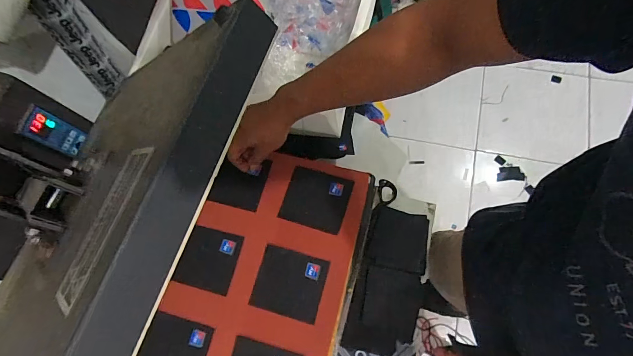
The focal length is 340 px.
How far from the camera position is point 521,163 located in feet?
4.140

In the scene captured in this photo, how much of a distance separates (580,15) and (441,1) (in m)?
0.123

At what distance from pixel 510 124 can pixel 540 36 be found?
1171 millimetres

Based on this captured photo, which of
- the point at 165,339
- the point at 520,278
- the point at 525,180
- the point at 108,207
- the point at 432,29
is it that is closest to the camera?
the point at 108,207

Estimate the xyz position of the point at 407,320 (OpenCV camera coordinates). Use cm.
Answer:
(16.1, 25.2, 60.1)

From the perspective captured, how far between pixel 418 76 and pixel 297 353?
15.38 inches

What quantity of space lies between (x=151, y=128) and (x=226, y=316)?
321 mm

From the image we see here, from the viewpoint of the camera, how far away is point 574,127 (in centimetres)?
121.6

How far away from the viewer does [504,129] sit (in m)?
1.293

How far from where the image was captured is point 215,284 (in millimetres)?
507

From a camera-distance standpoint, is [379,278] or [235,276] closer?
[235,276]

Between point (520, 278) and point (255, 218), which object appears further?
point (255, 218)

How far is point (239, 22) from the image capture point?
0.261m

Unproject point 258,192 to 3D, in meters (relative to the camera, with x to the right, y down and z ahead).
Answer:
(-0.094, 0.023, 0.551)

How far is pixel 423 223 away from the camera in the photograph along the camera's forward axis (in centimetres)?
64.7

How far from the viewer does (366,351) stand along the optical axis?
1.922ft

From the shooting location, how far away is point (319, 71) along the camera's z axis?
0.422 m

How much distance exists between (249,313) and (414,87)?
37.6cm

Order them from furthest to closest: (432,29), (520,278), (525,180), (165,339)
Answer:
1. (525,180)
2. (165,339)
3. (520,278)
4. (432,29)

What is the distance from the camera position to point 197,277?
0.507m

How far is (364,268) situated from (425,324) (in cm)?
65.3

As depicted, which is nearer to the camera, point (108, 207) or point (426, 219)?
point (108, 207)

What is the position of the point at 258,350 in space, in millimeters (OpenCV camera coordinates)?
(-81, 239, 473)
